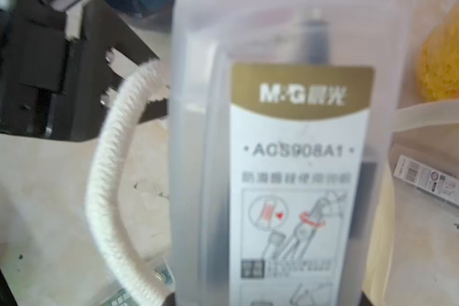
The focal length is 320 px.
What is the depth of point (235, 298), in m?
0.068
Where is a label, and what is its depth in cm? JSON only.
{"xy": [297, 107], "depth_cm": 5.8}
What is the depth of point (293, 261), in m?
0.066
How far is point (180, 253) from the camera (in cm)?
6.8
